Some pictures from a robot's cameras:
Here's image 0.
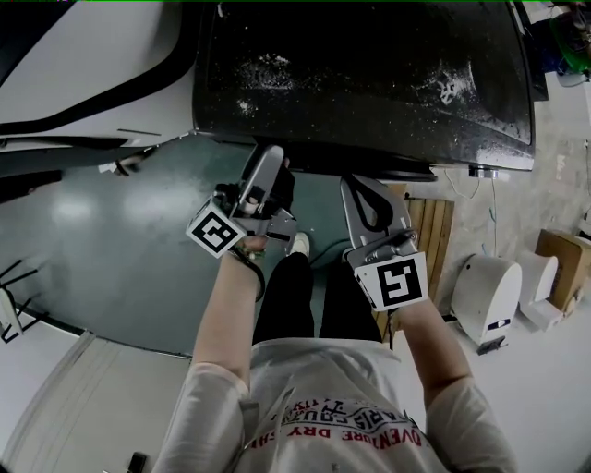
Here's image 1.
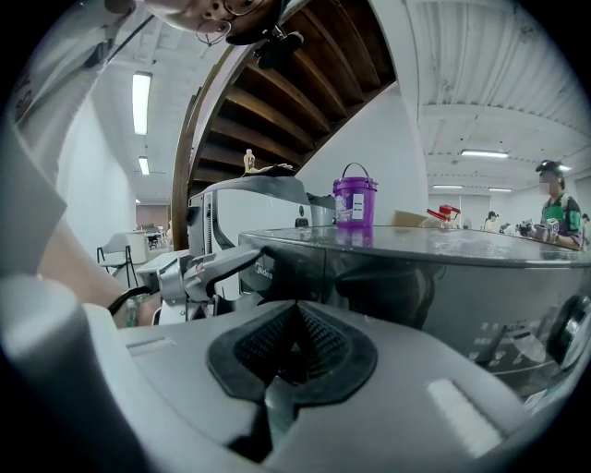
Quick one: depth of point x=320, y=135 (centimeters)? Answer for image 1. about 149.7cm
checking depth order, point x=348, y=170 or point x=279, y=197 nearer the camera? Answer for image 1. point x=279, y=197
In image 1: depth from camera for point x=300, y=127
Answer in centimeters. about 133.4cm
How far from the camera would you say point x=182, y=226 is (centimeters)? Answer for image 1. about 113.2cm
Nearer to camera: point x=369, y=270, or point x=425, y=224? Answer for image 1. point x=369, y=270
